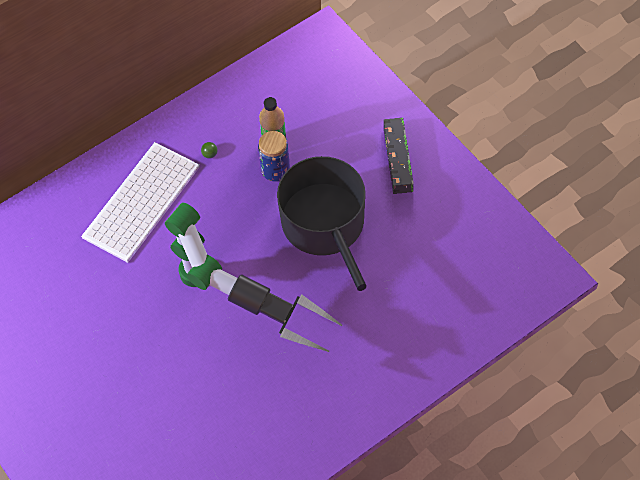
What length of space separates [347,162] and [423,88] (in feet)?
3.385

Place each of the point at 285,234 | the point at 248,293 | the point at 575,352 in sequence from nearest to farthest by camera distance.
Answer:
the point at 248,293 < the point at 285,234 < the point at 575,352

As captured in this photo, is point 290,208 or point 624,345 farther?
point 624,345

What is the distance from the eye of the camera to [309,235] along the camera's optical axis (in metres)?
2.909

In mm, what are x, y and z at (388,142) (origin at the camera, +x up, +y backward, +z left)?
(231, -3088, -163)

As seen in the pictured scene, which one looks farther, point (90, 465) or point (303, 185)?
point (303, 185)

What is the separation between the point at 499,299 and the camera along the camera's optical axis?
291.9cm

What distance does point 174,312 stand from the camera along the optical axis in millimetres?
2928

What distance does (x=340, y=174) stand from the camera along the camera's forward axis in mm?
3023

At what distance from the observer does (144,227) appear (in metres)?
3.018

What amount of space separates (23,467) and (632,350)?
1.731 metres

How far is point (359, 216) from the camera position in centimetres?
292.4

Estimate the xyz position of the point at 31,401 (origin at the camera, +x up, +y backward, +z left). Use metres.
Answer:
(-0.352, -2.832, 0.628)

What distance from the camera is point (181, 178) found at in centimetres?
308.1

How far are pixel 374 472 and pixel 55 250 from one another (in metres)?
1.061

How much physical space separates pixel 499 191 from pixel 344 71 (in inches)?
19.98

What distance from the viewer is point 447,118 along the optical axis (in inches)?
157.79
